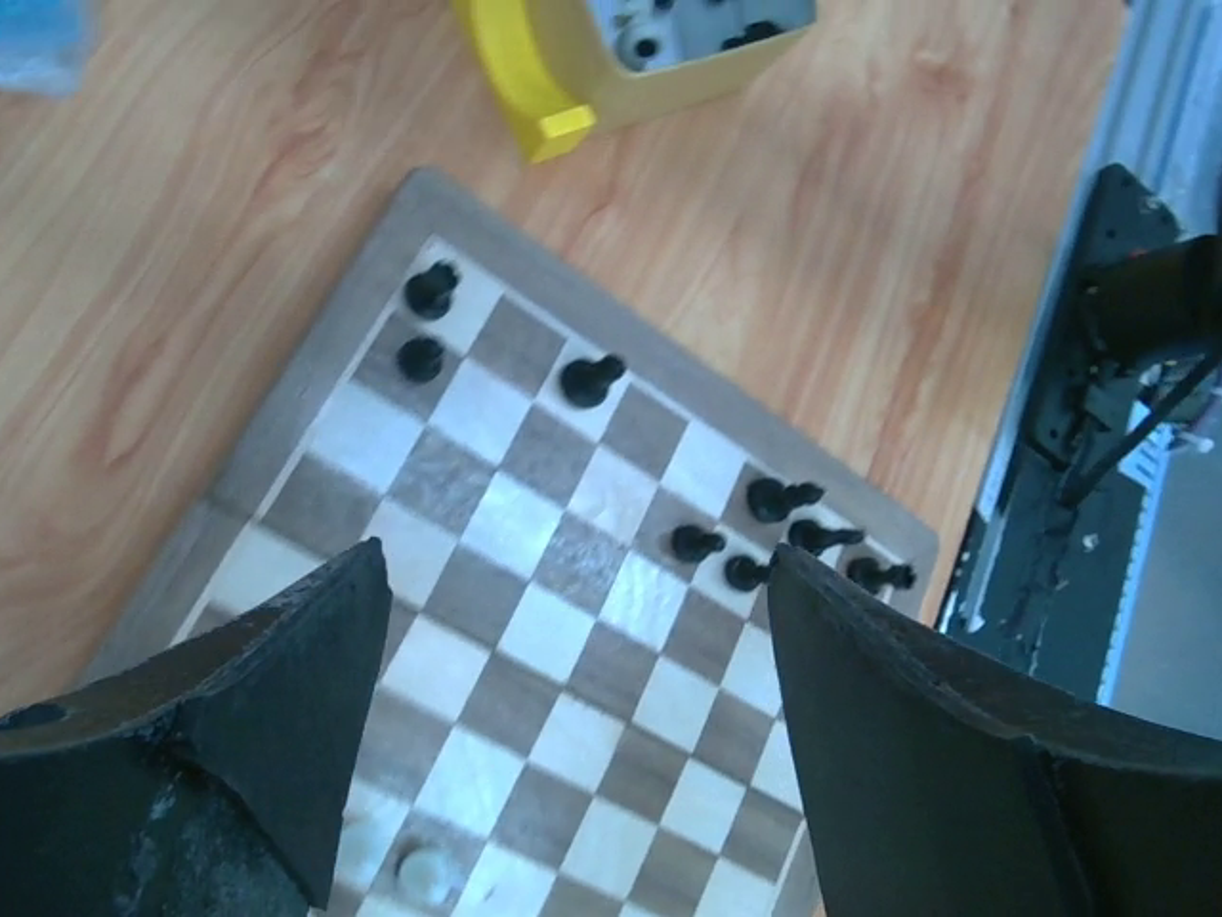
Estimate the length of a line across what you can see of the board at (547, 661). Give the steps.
Real size ≈ 26.9 cm
Opposite edges: (240, 439), (799, 844)
Size in pixels = √((799 - 240)² + (844 - 439)²) = 690 px
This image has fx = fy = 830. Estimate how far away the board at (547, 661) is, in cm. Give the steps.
Depth = focal length · real size / size in pixels = 830 · 26.9 / 690 = 32.4 cm
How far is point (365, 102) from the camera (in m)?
0.326
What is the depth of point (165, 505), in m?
0.283
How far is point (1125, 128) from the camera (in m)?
0.524
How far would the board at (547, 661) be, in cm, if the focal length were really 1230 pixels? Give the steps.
Depth = focal length · real size / size in pixels = 1230 · 26.9 / 690 = 48.0 cm
